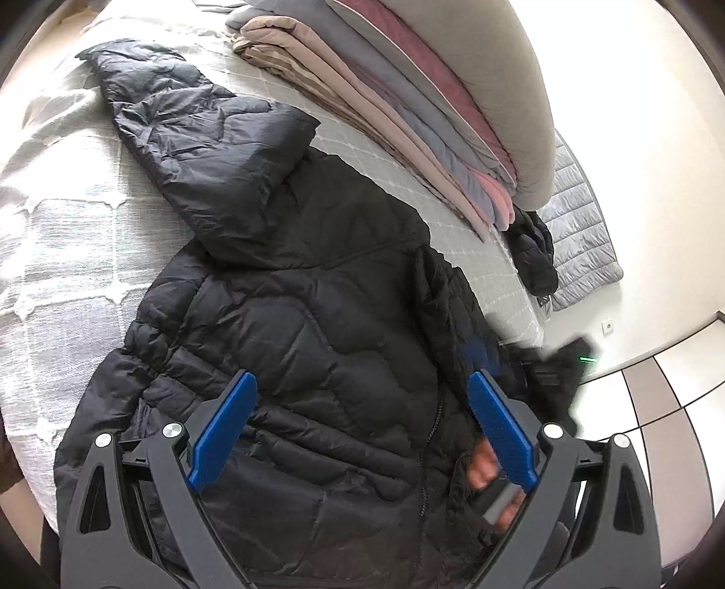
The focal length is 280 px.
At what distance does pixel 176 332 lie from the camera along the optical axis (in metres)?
0.14

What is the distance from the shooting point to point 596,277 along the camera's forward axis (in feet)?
4.21

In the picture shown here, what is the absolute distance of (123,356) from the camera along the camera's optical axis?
0.367ft

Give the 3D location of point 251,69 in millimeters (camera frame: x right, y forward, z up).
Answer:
(-164, 299, 350)

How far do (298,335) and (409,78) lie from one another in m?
0.54

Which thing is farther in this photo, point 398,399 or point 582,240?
point 582,240

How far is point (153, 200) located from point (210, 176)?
0.05 metres

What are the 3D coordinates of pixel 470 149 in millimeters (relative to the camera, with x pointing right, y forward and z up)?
(273, 574, 359)

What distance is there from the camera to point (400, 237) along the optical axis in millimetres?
336

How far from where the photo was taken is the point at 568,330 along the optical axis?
153.7cm

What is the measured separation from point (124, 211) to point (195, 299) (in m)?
0.09

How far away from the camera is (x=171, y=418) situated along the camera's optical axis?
0.373ft

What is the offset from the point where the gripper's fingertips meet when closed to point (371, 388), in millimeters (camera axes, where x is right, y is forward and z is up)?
(11, 73, -34)

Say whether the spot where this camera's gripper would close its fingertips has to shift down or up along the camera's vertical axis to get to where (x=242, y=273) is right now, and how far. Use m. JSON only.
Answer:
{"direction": "up", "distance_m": 0.051}

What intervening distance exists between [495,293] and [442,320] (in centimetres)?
47.9

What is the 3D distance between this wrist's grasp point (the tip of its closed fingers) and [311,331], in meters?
0.07

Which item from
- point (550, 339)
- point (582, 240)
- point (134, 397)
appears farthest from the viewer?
point (550, 339)

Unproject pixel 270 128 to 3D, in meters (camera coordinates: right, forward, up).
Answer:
(-0.082, 0.217, 0.157)

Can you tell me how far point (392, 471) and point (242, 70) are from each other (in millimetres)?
519

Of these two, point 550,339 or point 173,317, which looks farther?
point 550,339

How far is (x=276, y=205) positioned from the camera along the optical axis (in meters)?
0.23

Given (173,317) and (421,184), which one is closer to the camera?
(173,317)

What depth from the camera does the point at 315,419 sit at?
0.599 feet

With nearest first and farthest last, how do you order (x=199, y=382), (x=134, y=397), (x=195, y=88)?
(x=134, y=397) < (x=199, y=382) < (x=195, y=88)

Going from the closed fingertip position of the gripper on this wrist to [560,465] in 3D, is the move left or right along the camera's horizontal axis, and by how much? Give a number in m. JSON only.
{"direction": "right", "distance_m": 0.053}

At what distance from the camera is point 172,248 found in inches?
6.38
